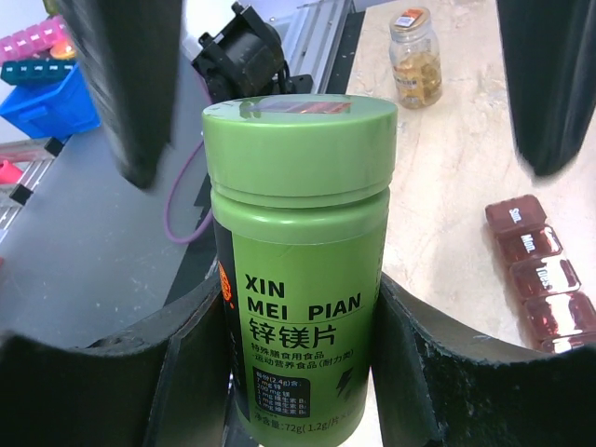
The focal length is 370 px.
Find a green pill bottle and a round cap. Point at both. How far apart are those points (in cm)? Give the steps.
Green pill bottle: at (301, 165), depth ≈ 7.4 cm
Round cap: at (284, 151), depth ≈ 7.3 cm
Difference in the image plane ≈ 0.4 cm
Depth difference = 7.4 − 7.3 = 0.1 cm
Distance = √(difference in the image plane² + depth difference²) = √(0.4² + 0.1²) = 0.4 cm
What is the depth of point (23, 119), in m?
0.676
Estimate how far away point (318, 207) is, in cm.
8.1
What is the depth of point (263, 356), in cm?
10.1
